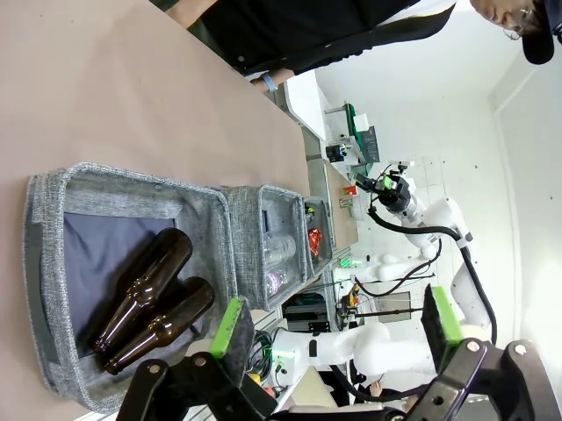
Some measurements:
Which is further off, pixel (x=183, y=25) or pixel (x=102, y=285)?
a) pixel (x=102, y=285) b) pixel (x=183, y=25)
b
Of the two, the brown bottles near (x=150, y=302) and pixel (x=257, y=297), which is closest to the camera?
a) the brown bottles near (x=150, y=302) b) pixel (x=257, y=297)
a
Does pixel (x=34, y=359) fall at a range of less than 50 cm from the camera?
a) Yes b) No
a
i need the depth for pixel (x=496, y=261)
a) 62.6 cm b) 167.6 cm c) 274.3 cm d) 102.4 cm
c
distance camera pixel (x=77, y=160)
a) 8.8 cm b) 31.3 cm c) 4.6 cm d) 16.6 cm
b
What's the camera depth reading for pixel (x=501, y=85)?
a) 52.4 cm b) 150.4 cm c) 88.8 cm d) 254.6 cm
d
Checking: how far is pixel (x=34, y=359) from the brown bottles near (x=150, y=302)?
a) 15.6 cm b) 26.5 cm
a
